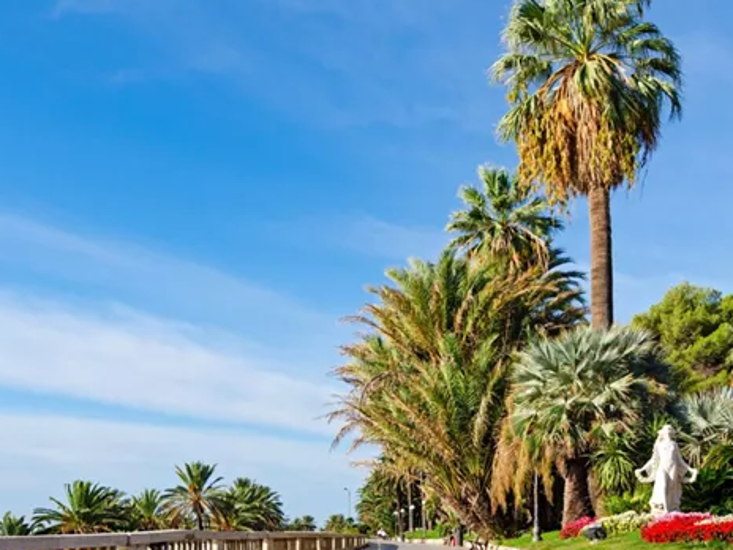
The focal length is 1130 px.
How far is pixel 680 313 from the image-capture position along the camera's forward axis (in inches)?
2662

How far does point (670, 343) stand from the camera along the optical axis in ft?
220

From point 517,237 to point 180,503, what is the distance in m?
23.0

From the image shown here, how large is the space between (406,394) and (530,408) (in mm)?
8135

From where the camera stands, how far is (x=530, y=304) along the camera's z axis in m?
34.8

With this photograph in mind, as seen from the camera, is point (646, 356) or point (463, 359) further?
point (463, 359)

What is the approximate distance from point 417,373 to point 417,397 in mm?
1326

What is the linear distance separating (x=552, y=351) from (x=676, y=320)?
43247 mm

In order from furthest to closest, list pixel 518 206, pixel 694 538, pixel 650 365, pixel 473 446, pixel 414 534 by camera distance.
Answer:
pixel 414 534 → pixel 518 206 → pixel 473 446 → pixel 650 365 → pixel 694 538

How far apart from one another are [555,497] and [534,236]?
10.3 meters

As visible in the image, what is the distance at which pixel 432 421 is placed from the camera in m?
33.3

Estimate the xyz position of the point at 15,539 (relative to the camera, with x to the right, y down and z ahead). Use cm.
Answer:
(-405, 305, 1301)

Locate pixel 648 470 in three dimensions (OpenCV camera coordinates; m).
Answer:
(5.65, 3.91, 22.49)

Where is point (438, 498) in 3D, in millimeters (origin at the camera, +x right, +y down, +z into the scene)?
(2463, 7653, 38499)

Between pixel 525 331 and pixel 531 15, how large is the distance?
941 centimetres

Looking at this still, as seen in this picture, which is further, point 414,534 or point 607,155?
point 414,534

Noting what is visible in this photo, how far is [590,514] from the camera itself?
27873mm

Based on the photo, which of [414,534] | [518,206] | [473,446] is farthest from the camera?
[414,534]

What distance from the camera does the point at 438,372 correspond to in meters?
33.2

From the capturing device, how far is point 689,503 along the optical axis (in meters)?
24.6

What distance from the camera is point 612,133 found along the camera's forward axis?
29188 mm

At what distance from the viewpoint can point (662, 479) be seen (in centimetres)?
2114

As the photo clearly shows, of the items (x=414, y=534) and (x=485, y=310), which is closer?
(x=485, y=310)
